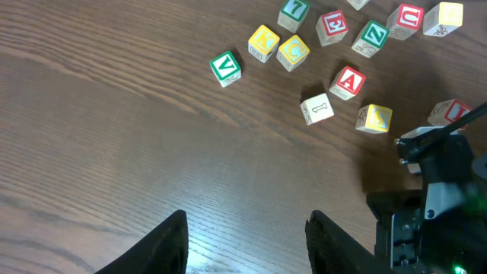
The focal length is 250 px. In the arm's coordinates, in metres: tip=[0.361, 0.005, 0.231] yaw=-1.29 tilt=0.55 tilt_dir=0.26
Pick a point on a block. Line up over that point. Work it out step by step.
Block: pixel (349, 81)
Going straight down, the gripper lands at: (241, 179)
Offset right in the image ≈ 0.134 m
Offset up in the image ≈ 0.125 m
Image right, in the arm's axes = (cos(yaw), sin(yaw)) = (cos(-1.29), sin(-1.29)) = (0.277, -0.961)
Image up, in the arm's axes = (-sin(yaw), cos(yaw)) = (0.961, 0.277)
Move = offset right · image right + offset up · image up = 0.134 · (0.277, -0.961) + 0.125 · (0.961, 0.277) = (0.157, -0.094) m
Goal = tip + move = (0.361, 0.005) + (0.157, -0.094) = (0.518, -0.089) m
Length of the move = √(0.157² + (-0.094)²) = 0.183 m
Lined up before moving (within 0.02 m)? 0.183 ≥ 0.02, so no
